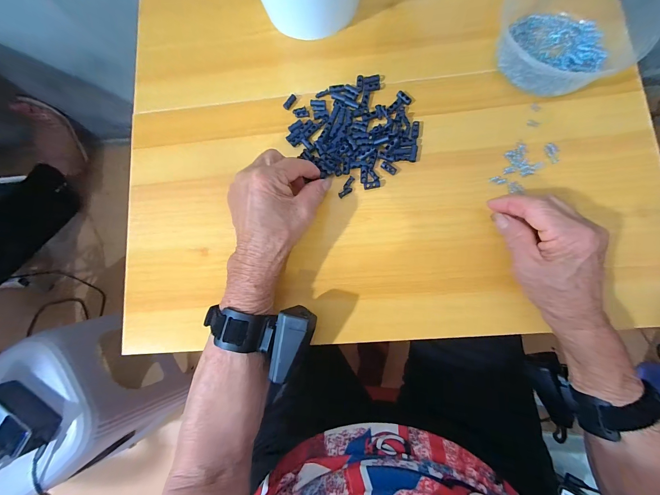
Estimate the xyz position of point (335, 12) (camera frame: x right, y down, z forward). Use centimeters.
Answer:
(0.5, -26.0, 30.7)

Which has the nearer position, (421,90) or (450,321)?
(450,321)

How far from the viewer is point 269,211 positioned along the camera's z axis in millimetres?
246

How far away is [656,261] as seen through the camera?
0.899 ft

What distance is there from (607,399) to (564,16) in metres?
0.39

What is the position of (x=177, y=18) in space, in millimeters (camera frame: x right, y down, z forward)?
(-201, -302, 366)

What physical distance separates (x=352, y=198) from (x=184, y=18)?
0.33 m

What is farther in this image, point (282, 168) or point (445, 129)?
point (445, 129)

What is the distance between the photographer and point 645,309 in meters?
0.27

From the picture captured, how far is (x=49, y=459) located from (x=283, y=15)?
78.1 centimetres

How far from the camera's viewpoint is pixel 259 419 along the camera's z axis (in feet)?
0.92

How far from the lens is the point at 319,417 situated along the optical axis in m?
0.41

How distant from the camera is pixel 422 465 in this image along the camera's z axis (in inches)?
10.13

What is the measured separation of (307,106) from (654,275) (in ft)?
1.31

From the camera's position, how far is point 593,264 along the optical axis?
0.734 feet

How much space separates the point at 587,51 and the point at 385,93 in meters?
0.21

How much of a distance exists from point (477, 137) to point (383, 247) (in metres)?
0.16

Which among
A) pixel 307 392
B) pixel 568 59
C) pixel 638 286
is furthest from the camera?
pixel 307 392

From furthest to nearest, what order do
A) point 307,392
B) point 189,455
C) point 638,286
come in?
point 307,392 → point 638,286 → point 189,455

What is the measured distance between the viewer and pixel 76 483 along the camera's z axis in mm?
1024

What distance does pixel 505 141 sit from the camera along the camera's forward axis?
0.999 feet

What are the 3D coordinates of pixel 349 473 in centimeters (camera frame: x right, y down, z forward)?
(1.7, 20.1, 24.7)

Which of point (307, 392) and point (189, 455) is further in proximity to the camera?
point (307, 392)
